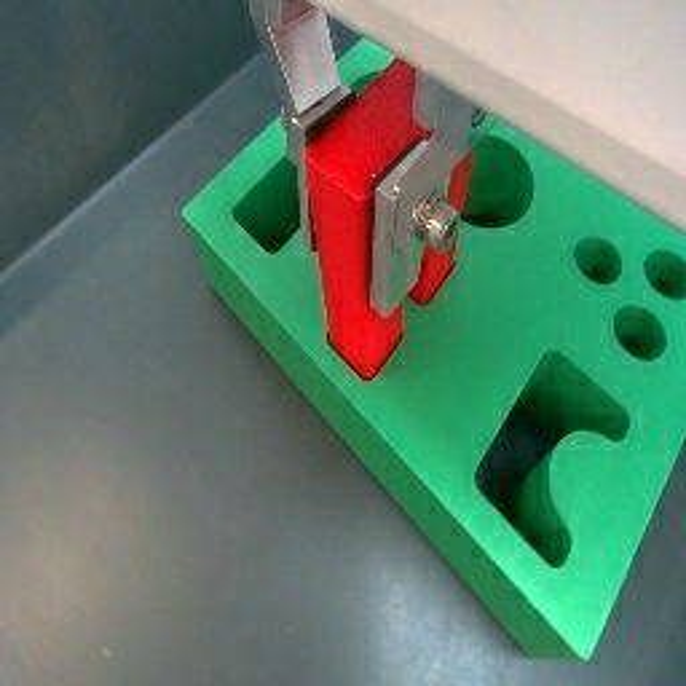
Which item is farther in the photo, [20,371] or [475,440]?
[20,371]

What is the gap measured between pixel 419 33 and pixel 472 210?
0.658 ft

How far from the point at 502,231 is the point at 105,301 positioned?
0.748ft

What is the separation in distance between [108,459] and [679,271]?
288 mm

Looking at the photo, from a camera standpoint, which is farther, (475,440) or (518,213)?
(518,213)

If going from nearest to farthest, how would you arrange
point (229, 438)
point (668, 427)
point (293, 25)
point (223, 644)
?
point (293, 25), point (668, 427), point (223, 644), point (229, 438)

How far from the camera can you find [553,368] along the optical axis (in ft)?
0.60

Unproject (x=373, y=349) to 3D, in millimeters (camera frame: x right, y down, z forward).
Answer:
(15, 2, 165)

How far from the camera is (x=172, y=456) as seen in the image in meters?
0.22

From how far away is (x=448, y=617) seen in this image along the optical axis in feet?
0.60

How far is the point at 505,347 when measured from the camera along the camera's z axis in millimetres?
178

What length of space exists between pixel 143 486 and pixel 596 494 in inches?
7.97

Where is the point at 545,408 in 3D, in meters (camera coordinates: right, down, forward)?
(0.101, 0.024, 0.199)

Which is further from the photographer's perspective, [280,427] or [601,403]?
[280,427]

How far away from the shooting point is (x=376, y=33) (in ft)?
0.28

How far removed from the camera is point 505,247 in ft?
0.65

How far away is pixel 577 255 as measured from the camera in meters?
0.20

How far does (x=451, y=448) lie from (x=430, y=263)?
0.06 m

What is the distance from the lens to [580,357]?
6.86 inches

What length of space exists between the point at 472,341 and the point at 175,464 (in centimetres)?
15.3

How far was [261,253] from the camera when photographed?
20.4 centimetres

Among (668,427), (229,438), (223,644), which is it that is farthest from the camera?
(229,438)

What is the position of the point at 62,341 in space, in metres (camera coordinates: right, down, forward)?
(-0.161, -0.001, 0.245)
